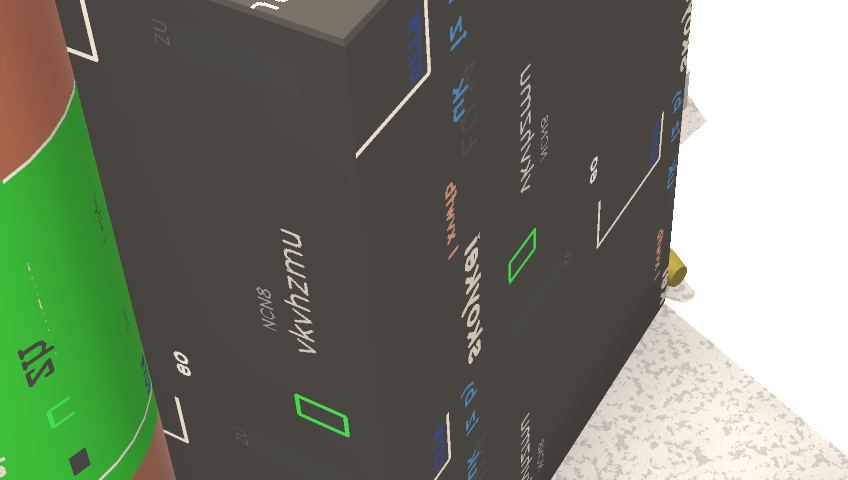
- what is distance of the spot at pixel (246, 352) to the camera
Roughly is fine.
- 35 centimetres
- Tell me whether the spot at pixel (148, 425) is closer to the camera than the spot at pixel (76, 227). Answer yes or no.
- No
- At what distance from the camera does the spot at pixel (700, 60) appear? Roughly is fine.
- 60 centimetres
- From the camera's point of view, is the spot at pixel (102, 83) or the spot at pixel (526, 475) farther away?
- The spot at pixel (526, 475)
